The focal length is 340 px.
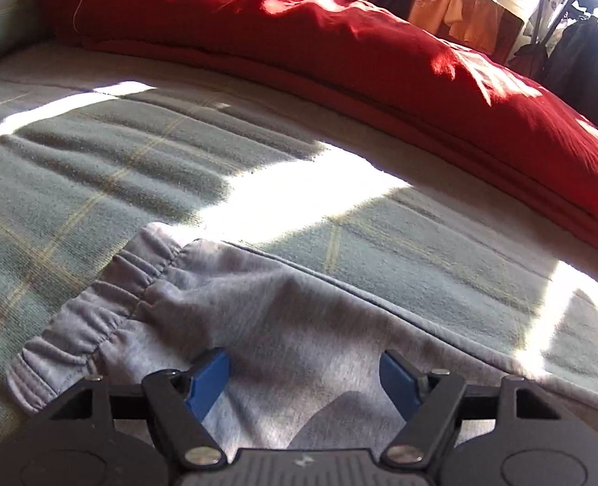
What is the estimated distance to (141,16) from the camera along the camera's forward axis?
379 millimetres

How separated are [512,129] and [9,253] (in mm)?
514

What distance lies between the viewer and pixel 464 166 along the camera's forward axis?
0.387 m

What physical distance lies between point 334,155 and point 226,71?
0.209 m

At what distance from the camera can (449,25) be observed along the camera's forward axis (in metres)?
1.091

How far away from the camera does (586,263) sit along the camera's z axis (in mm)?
343

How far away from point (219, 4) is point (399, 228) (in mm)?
374

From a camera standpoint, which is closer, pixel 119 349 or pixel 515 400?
pixel 515 400

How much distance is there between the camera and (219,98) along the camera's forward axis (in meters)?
0.343

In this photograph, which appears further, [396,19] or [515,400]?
[396,19]

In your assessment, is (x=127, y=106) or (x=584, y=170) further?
(x=584, y=170)

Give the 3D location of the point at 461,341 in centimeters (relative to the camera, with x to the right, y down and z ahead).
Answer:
(10.3, 6.1, 19.4)

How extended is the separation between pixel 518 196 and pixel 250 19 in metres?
0.415

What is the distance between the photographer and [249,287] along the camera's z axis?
16.3 centimetres

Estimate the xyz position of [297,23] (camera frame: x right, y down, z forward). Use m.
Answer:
(-0.003, -0.275, 0.365)

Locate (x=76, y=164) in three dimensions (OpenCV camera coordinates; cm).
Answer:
(-16.7, -6.3, 21.5)

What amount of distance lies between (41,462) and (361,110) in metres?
0.424

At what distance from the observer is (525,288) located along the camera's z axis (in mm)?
260

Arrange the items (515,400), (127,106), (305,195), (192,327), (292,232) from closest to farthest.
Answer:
(515,400), (192,327), (292,232), (305,195), (127,106)

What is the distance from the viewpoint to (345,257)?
0.724ft

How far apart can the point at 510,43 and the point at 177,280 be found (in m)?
1.651

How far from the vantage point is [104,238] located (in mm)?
177

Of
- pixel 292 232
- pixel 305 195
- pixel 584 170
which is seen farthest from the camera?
pixel 584 170
